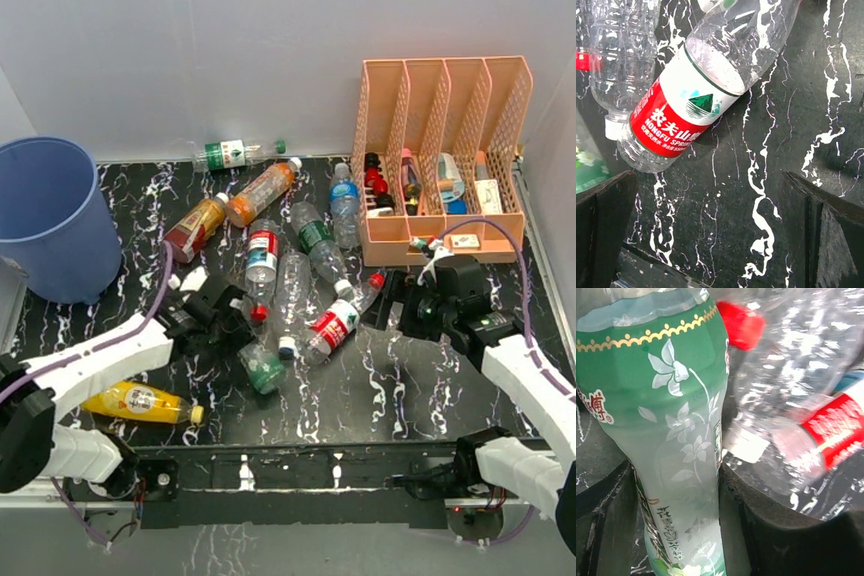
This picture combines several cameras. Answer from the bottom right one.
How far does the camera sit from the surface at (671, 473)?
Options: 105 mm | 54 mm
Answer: 105 mm
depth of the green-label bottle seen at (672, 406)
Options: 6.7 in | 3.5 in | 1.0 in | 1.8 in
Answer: 3.5 in
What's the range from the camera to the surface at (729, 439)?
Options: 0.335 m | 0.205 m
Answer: 0.205 m
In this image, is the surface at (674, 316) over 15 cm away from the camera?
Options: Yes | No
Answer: No
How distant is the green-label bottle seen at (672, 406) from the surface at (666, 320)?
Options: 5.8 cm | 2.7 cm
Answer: 2.7 cm
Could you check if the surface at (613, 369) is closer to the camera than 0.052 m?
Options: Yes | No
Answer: No
